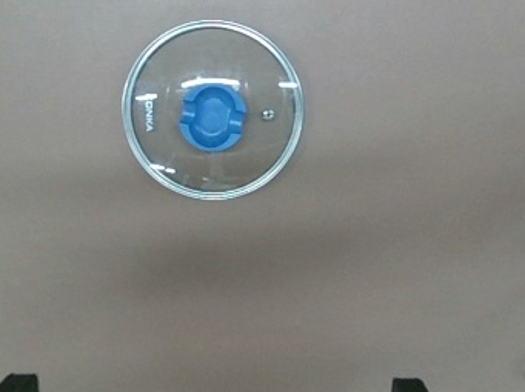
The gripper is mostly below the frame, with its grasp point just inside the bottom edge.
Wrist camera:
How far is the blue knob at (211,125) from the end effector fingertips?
37.8 cm away.
